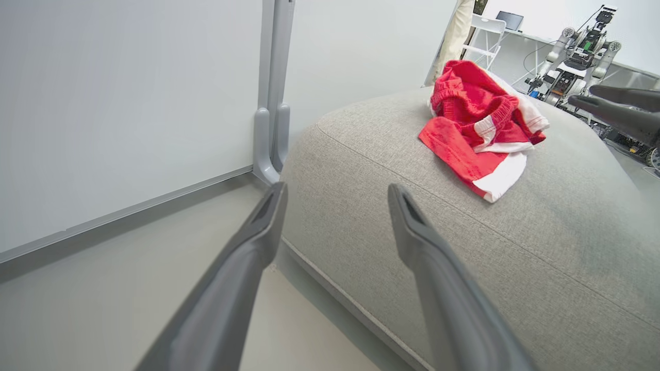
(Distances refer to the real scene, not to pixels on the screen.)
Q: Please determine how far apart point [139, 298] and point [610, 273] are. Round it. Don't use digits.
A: Sixty-four centimetres.
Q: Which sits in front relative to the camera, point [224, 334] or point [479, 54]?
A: Point [224, 334].
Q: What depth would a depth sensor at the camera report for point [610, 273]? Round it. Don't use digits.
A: Twenty-three centimetres.
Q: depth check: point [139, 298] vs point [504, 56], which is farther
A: Point [504, 56].
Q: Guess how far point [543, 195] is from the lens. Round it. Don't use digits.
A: Twenty-nine centimetres.
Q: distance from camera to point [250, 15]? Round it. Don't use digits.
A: Forty-seven centimetres.
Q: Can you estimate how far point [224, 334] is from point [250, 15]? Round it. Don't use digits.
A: Fifty-five centimetres.
